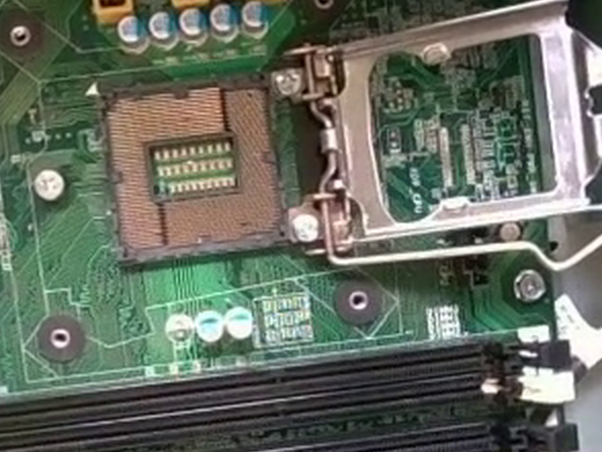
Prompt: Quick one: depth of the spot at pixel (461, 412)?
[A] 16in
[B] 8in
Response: [B]

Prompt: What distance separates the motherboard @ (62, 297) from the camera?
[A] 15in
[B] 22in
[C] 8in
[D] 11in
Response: [C]

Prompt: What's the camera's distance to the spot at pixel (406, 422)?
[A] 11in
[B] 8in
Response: [B]

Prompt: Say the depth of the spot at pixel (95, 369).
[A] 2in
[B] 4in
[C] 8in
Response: [C]

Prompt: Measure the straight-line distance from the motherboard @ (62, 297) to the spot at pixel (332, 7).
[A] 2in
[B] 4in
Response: [B]

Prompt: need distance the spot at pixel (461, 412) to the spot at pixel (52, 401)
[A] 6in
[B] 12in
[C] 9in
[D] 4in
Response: [D]

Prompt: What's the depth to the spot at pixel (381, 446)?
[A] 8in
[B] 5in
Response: [A]

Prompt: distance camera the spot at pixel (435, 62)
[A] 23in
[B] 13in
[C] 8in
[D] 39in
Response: [C]

